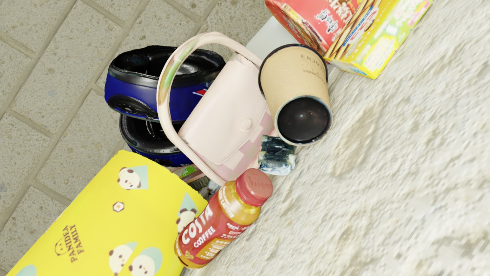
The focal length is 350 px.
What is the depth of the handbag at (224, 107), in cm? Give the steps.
Opposite edges: (216, 31), (217, 184)
True span across the line of sight: about 21.2 cm
Span in pixels = sqrt((217 - 216)^2 + (184 - 31)^2) = 153 px
Distance = focal length * true span / span in pixels = 350 * 21.2 / 153 = 48.5 cm
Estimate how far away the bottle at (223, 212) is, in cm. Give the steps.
Opposite edges: (180, 261), (266, 175)
True span across the line of sight: about 15.2 cm
Span in pixels = sqrt((266 - 180)^2 + (261 - 175)^2) = 122 px
Distance = focal length * true span / span in pixels = 350 * 15.2 / 122 = 43.6 cm
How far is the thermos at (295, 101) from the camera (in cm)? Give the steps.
Opposite edges: (296, 43), (296, 145)
True span across the line of sight: about 12.3 cm
Span in pixels = 145 - 43 = 102 px
Distance = focal length * true span / span in pixels = 350 * 12.3 / 102 = 42.2 cm
